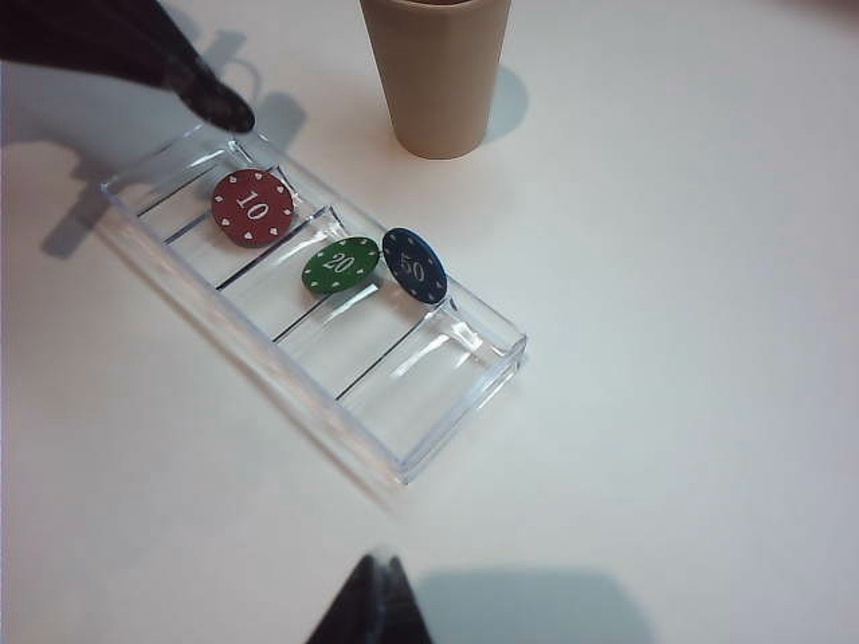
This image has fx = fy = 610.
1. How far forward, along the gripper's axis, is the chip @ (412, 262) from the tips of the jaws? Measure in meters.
Approximately 0.179 meters.
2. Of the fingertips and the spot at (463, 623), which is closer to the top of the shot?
The fingertips.
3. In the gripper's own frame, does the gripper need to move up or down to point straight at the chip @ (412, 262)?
Down.
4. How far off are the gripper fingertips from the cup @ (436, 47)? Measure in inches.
roughly 9.3 inches
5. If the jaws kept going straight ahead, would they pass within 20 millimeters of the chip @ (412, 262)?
Nope.
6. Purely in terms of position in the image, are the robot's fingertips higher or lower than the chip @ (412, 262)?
Lower.
